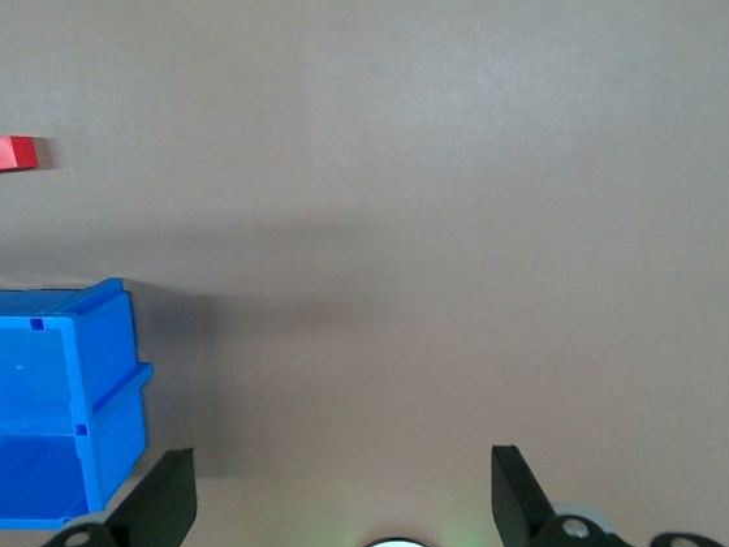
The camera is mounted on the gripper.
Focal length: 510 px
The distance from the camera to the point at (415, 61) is 56cm.
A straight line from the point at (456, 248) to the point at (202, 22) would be 39cm long.
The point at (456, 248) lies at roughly 61cm from the camera.
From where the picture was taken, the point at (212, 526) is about 73cm away.
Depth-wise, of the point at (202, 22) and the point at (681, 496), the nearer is the point at (202, 22).
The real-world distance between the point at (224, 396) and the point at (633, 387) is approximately 53cm.
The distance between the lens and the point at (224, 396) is 67cm.
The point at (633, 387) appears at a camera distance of 64cm.
